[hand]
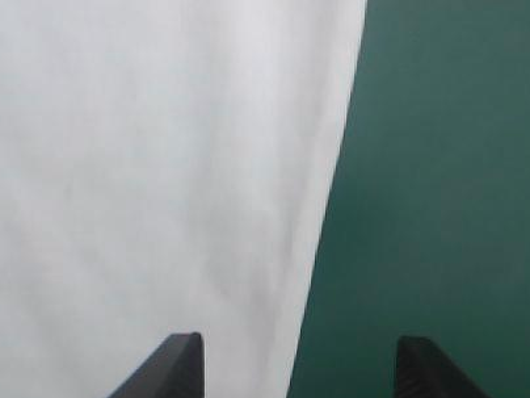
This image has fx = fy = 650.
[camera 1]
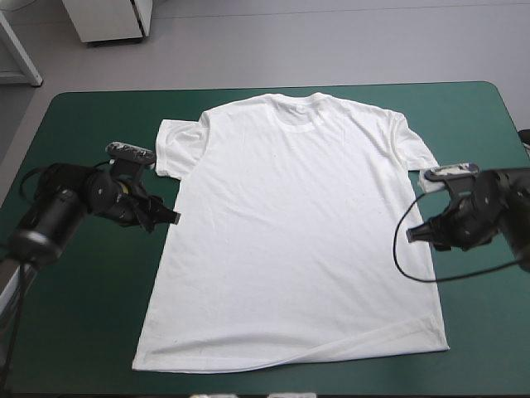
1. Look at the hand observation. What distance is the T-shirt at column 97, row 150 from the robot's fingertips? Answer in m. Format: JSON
{"result_m": 0.136}
